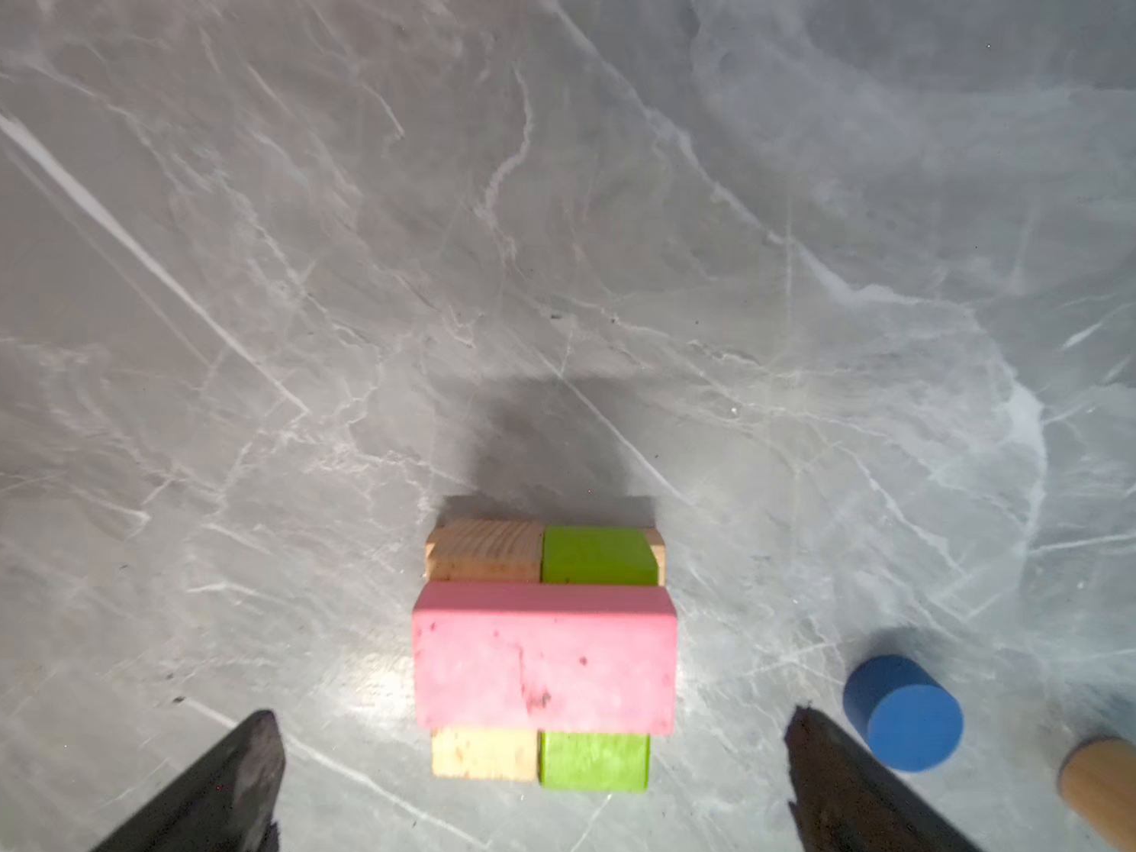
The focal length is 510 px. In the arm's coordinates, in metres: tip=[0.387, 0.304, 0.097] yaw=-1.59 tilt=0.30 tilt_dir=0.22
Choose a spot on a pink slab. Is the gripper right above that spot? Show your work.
Pink slab: at (545, 659)
Where the gripper would land: (537, 661)
Error right in the image ≈ 0.001 m
Error up in the image ≈ 0.000 m
Image right, in the arm's axes = (cos(yaw), sin(yaw)) = (cos(-1.59), sin(-1.59)) = (-0.019, -1.000)
Image up, in the arm's axes = (-sin(yaw), cos(yaw)) = (1.000, -0.019)
Move = error right × image right + error up × image up = 0.001 × (-0.019, -1.000) + 0.000 × (1.000, -0.019) = (0.000, -0.001) m
Goal = tip + move = (0.387, 0.304) + (0.000, -0.001) = (0.387, 0.303) m
Length of the move = √(0.000² + (-0.001)²) = 0.001 m
Lined up (within 0.02 m)? 0.001 < 0.02, so yes
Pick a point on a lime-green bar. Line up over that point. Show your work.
Lime-green bar: at (600, 555)
Where the gripper would land: (537, 661)
Error right in the image ≈ 0.015 m
Error up in the image ≈ 0.015 m
Image right, in the arm's axes = (cos(yaw), sin(yaw)) = (cos(-1.59), sin(-1.59)) = (-0.019, -1.000)
Image up, in the arm's axes = (-sin(yaw), cos(yaw)) = (1.000, -0.019)
Move = error right × image right + error up × image up = 0.015 × (-0.019, -1.000) + 0.015 × (1.000, -0.019) = (0.015, -0.015) m
Goal = tip + move = (0.387, 0.304) + (0.015, -0.015) = (0.402, 0.289) m
Length of the move = √(0.015² + (-0.015)²) = 0.021 m
Lined up before the move (within 0.02 m)? 0.021 ≥ 0.02, so no
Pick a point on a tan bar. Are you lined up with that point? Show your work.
Tan bar: at (484, 550)
Where the gripper would land: (537, 661)
Error right in the image ≈ -0.015 m
Error up in the image ≈ 0.017 m
Image right, in the arm's axes = (cos(yaw), sin(yaw)) = (cos(-1.59), sin(-1.59)) = (-0.019, -1.000)
Image up, in the arm's axes = (-sin(yaw), cos(yaw)) = (1.000, -0.019)
Move = error right × image right + error up × image up = -0.015 × (-0.019, -1.000) + 0.017 × (1.000, -0.019) = (0.017, 0.015) m
Goal = tip + move = (0.387, 0.304) + (0.017, 0.015) = (0.404, 0.319) m
Length of the move = √(0.017² + 0.015²) = 0.023 m
Lined up (within 0.02 m)? 0.023 ≥ 0.02, so no
